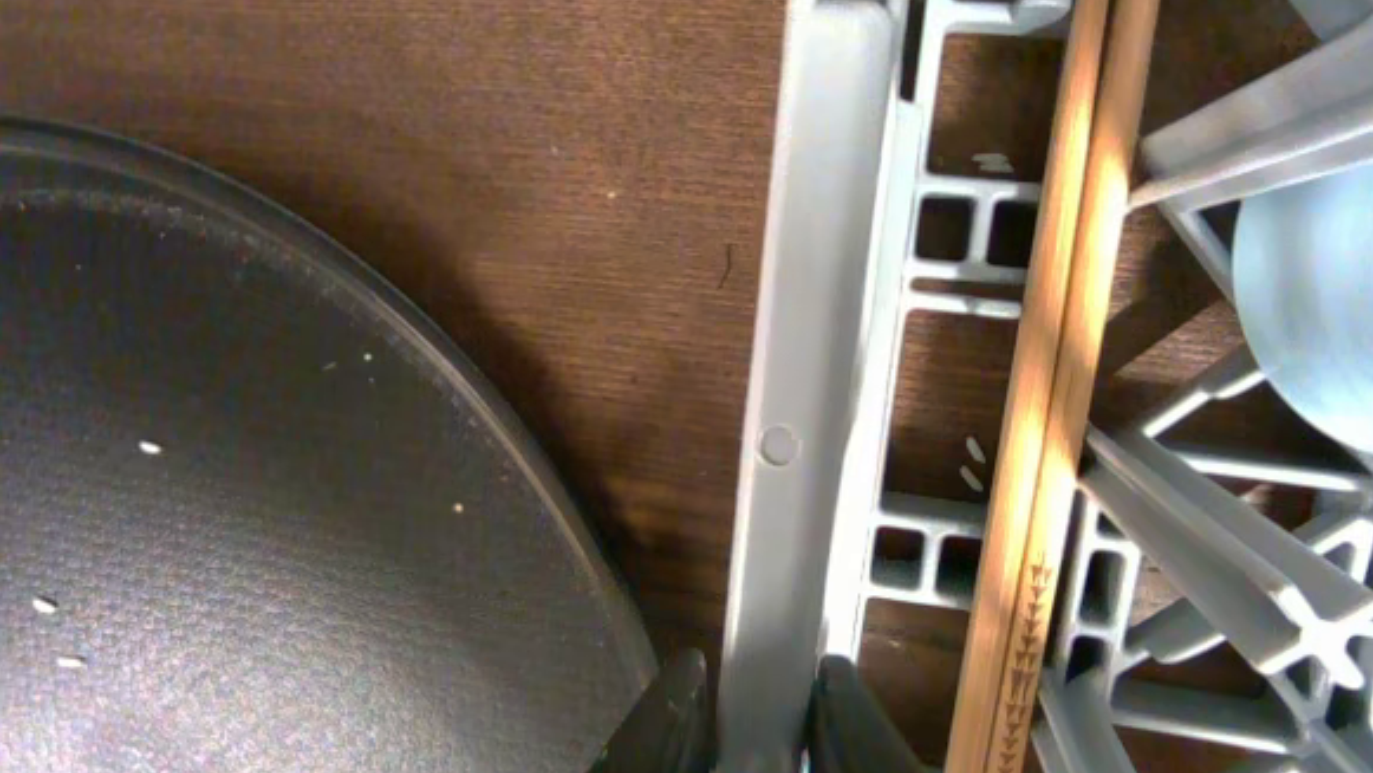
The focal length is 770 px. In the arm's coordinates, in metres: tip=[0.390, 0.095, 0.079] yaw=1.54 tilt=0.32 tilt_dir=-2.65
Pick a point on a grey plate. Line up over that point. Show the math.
Grey plate: at (346, 627)
Spot straight below the gripper: (745, 690)
Gap right in the image ~ -0.124 m
Gap up in the image ~ -0.041 m (as if seen from straight overhead; perspective puts the point's pixel above the landing spot)
Image right, in the arm's axes = (cos(yaw), sin(yaw)) = (cos(1.54), sin(1.54)) = (0.031, 1.000)
Image up, in the arm's axes = (-sin(yaw), cos(yaw)) = (-1.000, 0.031)
Move = gap right * image right + gap up * image up = -0.124 * (0.031, 1.000) + (-0.041) * (-1.000, 0.031) = (0.037, -0.125) m
Goal = tip + move = (0.390, 0.095) + (0.037, -0.125) = (0.427, -0.030) m
Length of the move = sqrt(0.037**2 + (-0.125)**2) = 0.130 m
Lined up already (within 0.02 m)? 0.130 >= 0.02, so no
